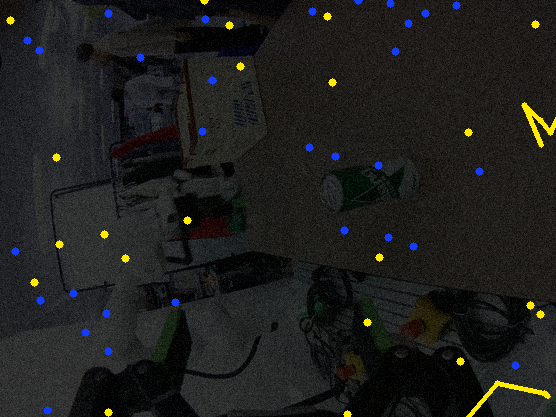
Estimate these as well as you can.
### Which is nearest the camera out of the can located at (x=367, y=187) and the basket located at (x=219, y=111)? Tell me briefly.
The can, by the look of it.

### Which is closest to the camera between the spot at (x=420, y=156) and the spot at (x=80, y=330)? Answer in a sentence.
The spot at (x=420, y=156) is closer to the camera.

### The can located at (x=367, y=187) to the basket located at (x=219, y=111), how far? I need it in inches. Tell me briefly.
Straight line: 22.5 inches.

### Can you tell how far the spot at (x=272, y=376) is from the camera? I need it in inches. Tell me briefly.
Close to 77.3 inches.

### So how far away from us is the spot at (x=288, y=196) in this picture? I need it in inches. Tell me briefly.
Looks like 31.8 inches.

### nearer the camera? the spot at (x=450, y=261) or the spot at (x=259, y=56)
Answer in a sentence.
That's the spot at (x=450, y=261).

